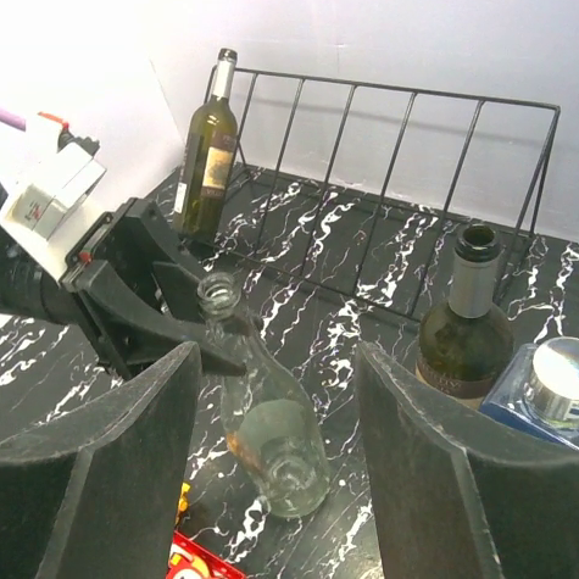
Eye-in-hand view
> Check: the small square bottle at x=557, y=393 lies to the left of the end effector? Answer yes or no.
No
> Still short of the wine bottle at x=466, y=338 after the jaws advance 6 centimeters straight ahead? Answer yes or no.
Yes
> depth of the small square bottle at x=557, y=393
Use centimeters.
~21.0 centimeters
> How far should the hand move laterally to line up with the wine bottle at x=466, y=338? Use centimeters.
Right: 13.9 centimeters
